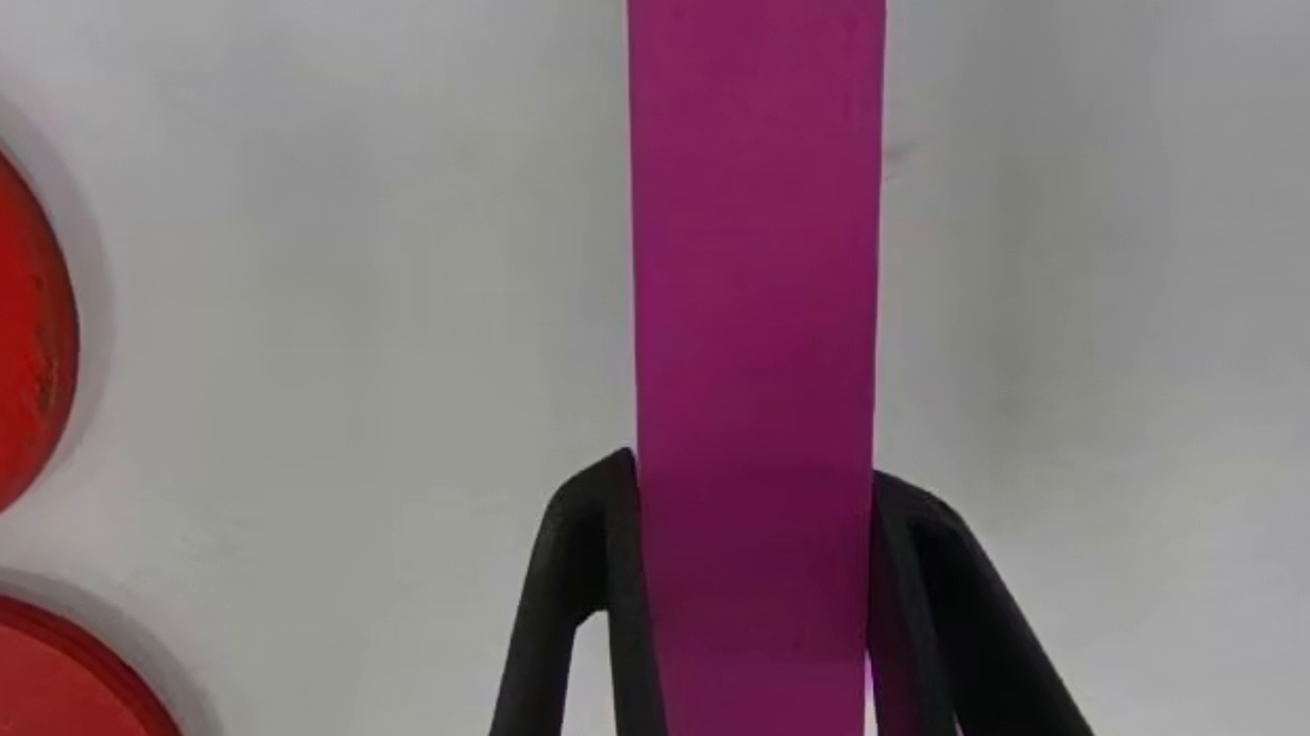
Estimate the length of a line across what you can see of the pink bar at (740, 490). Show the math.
Physical size ≈ 1.9 cm
Edge pixels: (642, 490), (870, 490)
Size in pixels = 870 − 642 = 228 px
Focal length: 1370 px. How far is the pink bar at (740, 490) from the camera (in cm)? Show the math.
Distance = focal length × physical size / size in pixels = 1370 × 1.9 / 228 = 11.4 cm
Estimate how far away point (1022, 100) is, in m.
0.173
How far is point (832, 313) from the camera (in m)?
0.111
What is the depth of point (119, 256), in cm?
18.0
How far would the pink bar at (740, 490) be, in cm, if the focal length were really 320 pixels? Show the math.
Distance = focal length × physical size / size in pixels = 320 × 1.9 / 228 = 2.7 cm
